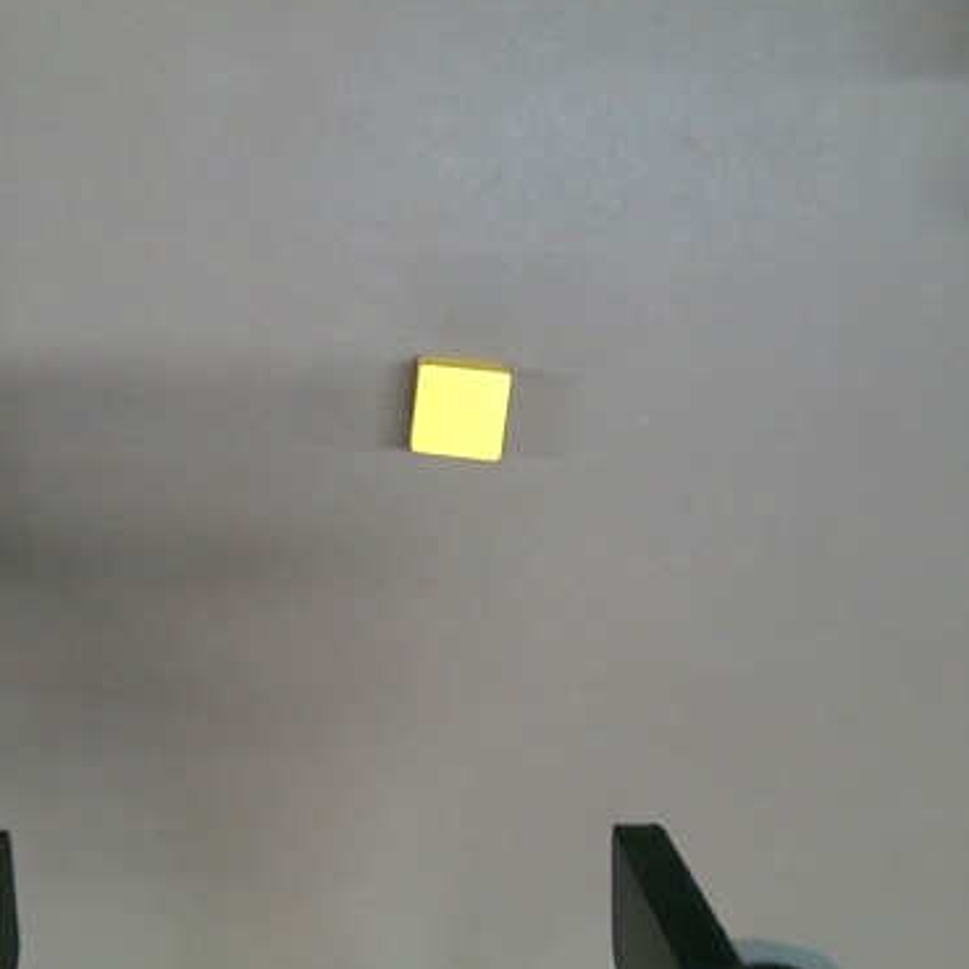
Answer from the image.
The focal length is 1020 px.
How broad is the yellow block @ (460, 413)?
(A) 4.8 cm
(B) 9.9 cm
A
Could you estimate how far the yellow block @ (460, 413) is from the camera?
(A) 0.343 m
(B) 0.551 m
B
